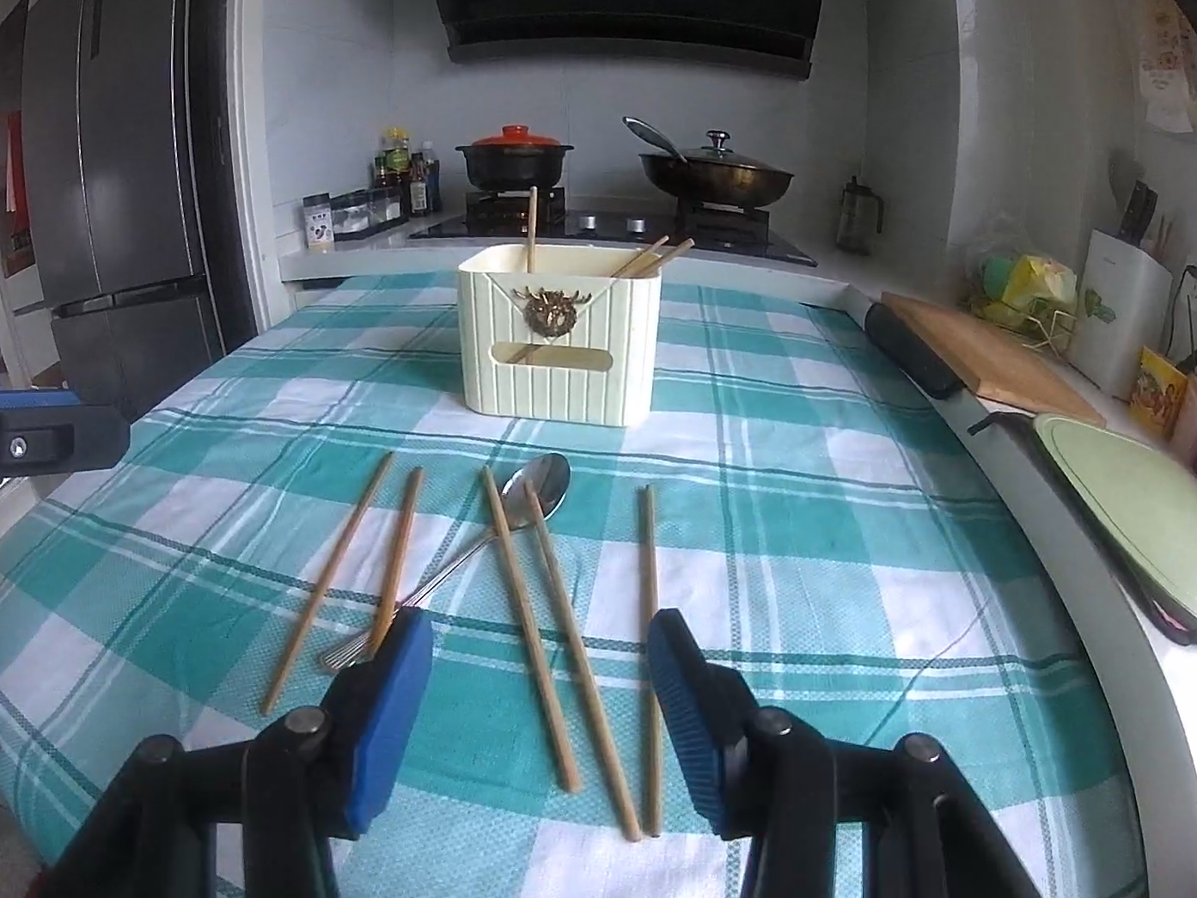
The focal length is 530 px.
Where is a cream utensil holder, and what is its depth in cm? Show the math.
Location: (590, 374)
Edge pixels: (460, 323), (656, 340)
Size in the image = sqrt((656 - 460)**2 + (340 - 323)**2) = 197 px
Physical size ~ 15.6 cm
Depth = focal length * physical size / size in the image = 530 * 15.6 / 197 = 42.0 cm
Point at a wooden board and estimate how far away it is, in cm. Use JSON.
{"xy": [977, 350], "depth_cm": 42.5}
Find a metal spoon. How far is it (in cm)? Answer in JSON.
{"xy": [547, 470], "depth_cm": 34.7}
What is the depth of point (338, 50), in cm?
84.8
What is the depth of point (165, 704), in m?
0.207
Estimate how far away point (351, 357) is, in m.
0.573
